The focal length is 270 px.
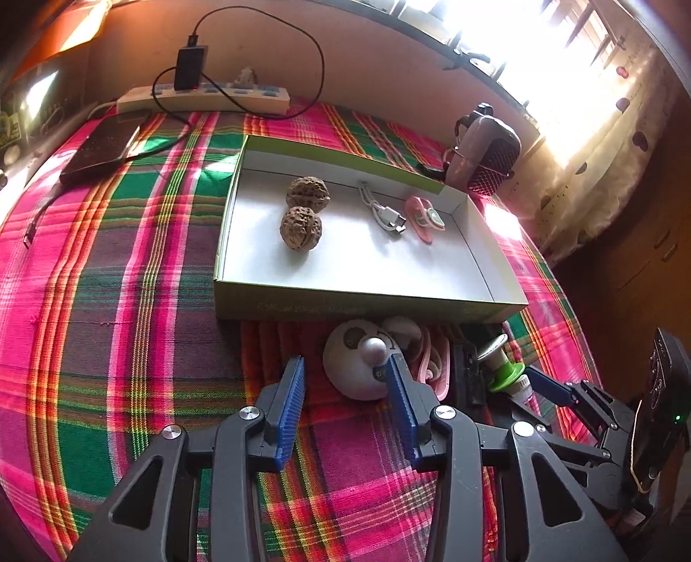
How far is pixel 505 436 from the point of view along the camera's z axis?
0.219ft

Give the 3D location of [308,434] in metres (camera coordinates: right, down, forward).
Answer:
(-0.018, 0.069, 0.117)

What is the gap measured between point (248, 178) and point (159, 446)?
20.2 centimetres

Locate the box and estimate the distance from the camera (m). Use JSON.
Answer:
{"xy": [367, 305], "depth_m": 0.140}

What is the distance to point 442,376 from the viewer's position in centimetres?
14.6

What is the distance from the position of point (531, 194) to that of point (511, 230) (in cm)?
39.7

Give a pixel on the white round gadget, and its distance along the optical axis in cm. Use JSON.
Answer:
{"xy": [361, 368], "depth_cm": 12.8}

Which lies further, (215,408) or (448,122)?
(448,122)

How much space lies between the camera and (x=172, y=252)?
0.463 ft

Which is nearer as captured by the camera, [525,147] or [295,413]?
[295,413]

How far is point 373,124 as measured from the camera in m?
0.417

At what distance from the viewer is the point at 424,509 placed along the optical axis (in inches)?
4.28

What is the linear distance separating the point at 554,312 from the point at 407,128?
1.501 ft

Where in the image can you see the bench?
[108, 303]

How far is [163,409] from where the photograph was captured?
0.095 meters

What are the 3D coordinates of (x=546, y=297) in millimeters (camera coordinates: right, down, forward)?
(289, 5, 303)

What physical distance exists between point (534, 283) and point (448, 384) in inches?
10.87

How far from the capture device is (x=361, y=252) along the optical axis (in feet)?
0.648

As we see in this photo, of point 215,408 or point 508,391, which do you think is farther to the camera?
point 508,391

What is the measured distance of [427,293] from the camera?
0.661 feet
